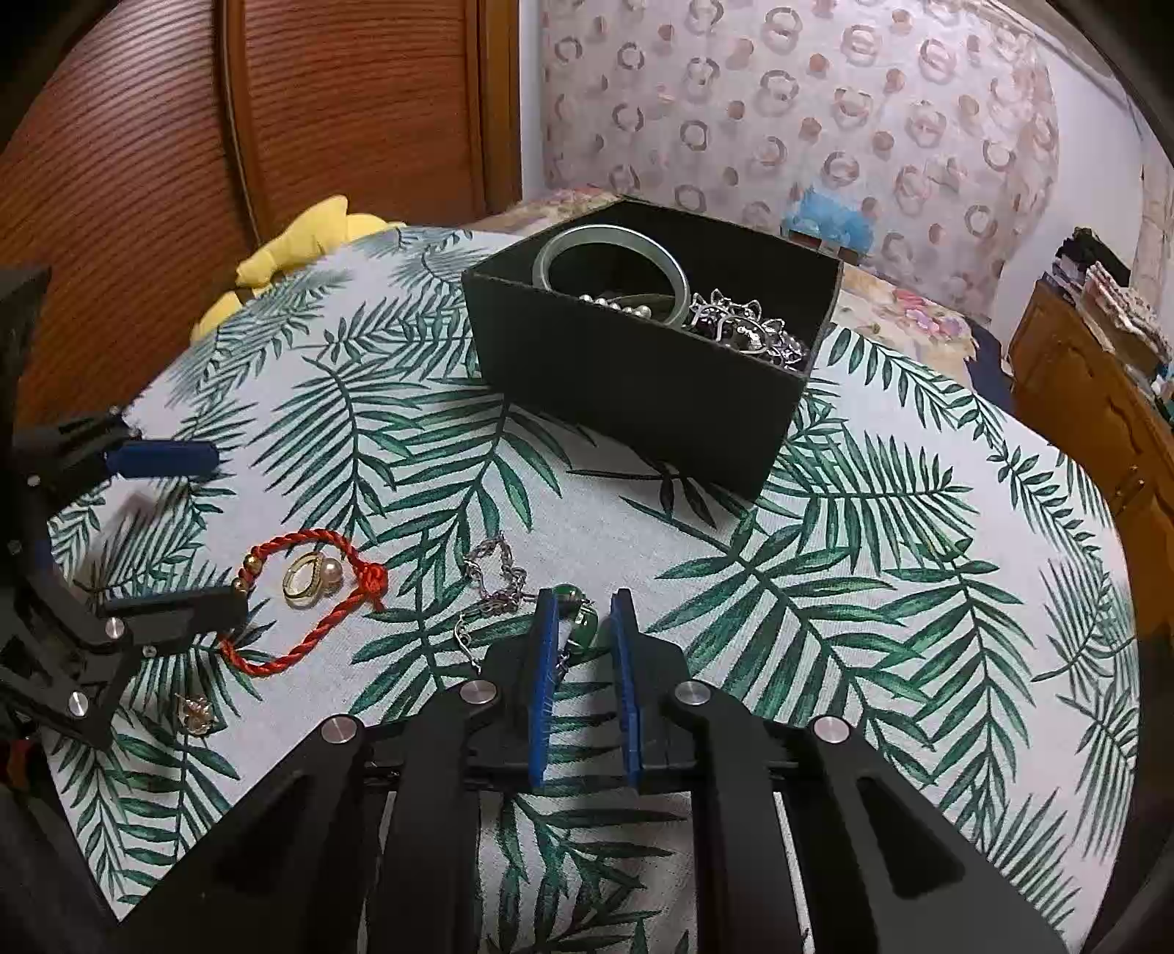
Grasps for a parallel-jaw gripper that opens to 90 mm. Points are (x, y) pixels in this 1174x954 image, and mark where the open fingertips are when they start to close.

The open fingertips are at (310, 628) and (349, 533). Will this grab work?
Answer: No

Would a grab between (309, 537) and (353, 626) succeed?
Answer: Yes

